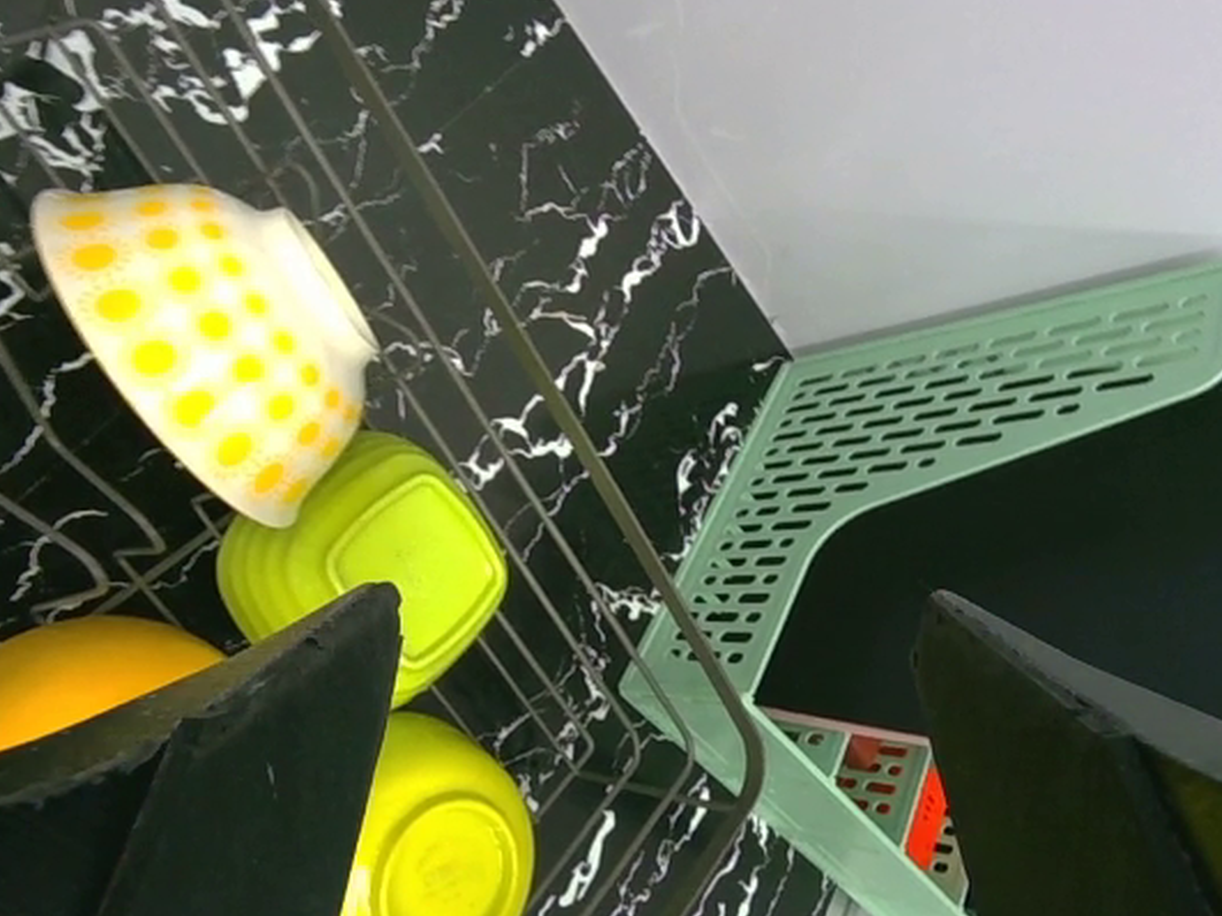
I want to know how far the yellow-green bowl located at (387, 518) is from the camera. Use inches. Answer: 12.8in
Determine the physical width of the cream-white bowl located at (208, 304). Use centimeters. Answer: 9.5cm
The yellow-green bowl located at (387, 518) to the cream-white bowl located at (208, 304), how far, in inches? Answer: 4.1in
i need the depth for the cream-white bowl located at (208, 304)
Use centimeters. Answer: 24.3cm
